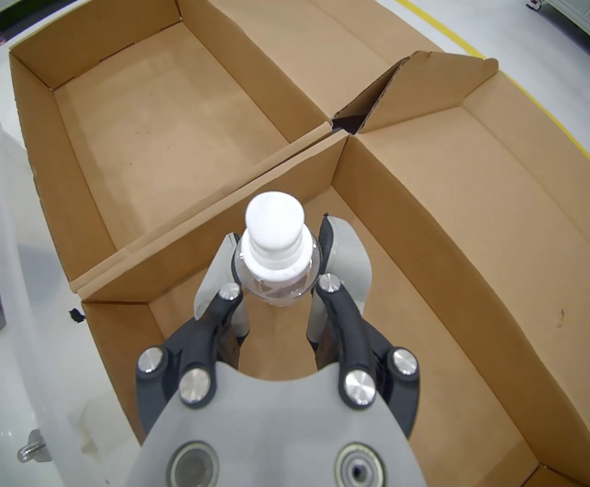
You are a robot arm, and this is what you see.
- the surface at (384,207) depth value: 17.4 centimetres.
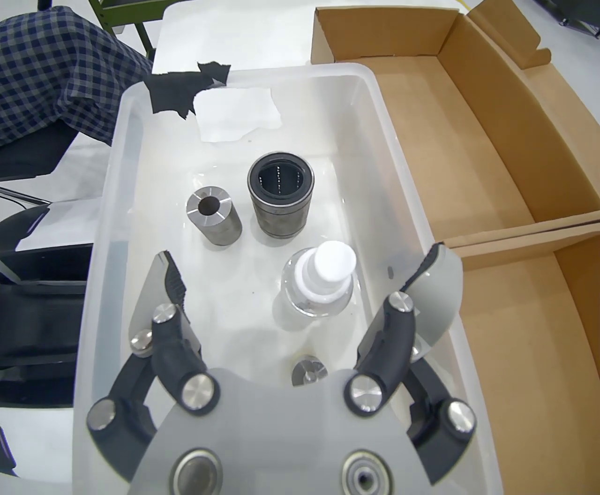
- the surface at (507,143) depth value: 25.3 centimetres.
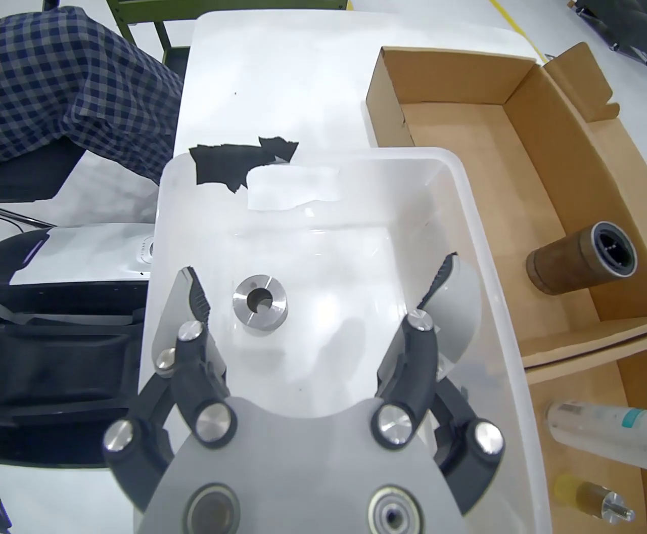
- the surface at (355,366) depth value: 20.9 centimetres.
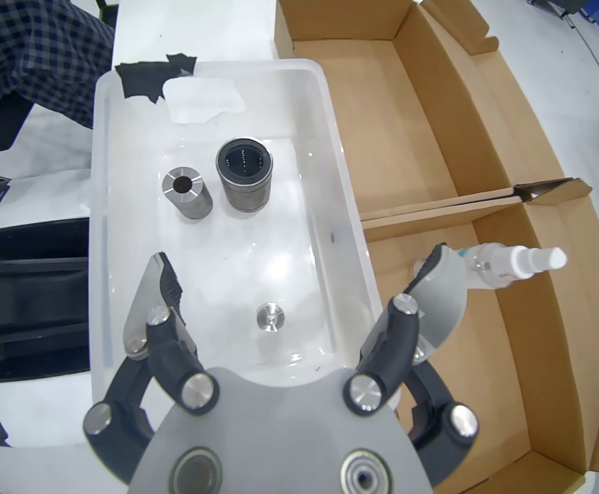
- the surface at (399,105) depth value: 32.8 centimetres.
